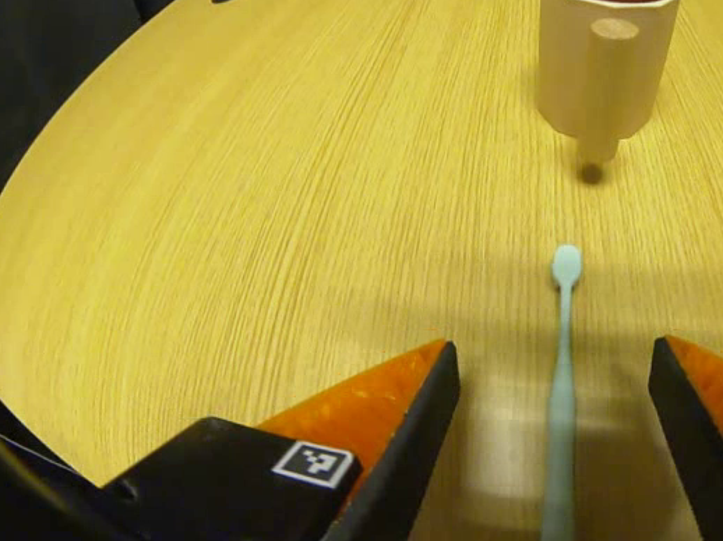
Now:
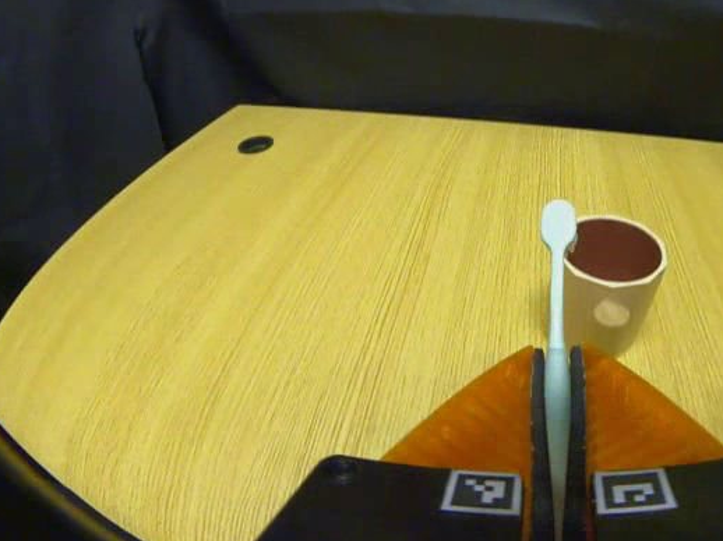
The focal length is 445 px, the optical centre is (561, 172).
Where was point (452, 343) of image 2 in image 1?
[428, 125]
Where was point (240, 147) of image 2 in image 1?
out of view
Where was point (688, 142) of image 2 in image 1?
out of view
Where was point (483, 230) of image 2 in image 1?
[469, 22]
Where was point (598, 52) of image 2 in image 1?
out of view
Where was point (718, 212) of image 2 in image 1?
out of view
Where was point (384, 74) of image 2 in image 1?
out of view
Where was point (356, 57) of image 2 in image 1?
out of view
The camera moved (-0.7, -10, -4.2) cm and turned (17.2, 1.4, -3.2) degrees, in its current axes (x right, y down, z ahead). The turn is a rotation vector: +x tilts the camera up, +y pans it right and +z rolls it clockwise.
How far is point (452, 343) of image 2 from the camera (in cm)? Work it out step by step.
In image 1: (428, 125)
Lens distortion: too large to triangulate
Estimated depth: about 29.6 cm
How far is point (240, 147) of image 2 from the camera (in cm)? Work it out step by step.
In image 1: out of view, so can't triangulate
Estimated depth: about 47.9 cm
